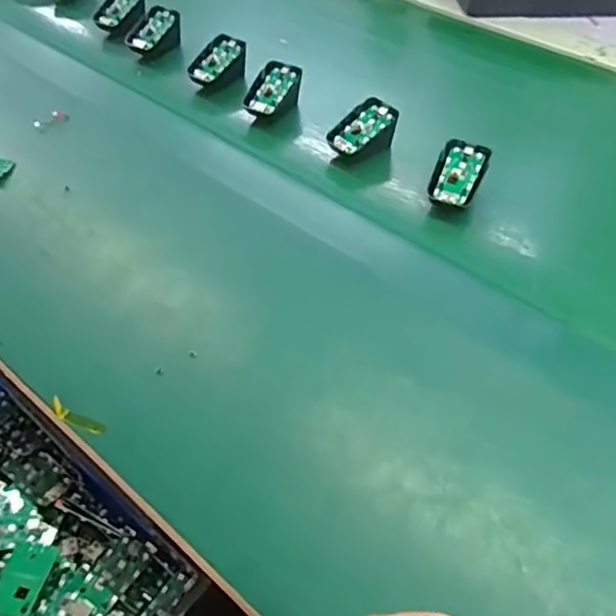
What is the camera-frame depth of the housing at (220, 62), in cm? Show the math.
Edges: (244, 41), (203, 88)
Real span across the view ~ 7.2 cm
Span in pixels = sqrt((244 - 203)**2 + (88 - 41)**2) = 62 px
Focal length ~ 610 px
Depth = focal length * real span / span in pixels = 610 * 7.2 / 62 = 70.8 cm
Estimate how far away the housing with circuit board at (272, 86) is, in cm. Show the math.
Edges: (290, 65), (260, 118)
Real span across the view ~ 6.6 cm
Span in pixels = sqrt((290 - 260)**2 + (118 - 65)**2) = 61 px
Depth = focal length * real span / span in pixels = 610 * 6.6 / 61 = 66.0 cm
